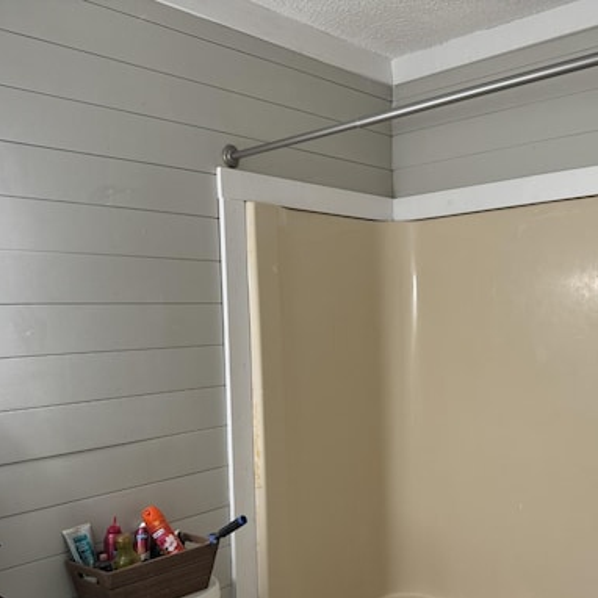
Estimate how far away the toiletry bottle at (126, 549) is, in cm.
186.0
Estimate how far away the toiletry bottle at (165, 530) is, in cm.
193.5
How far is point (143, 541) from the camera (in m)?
1.90
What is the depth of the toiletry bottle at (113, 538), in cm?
187.4
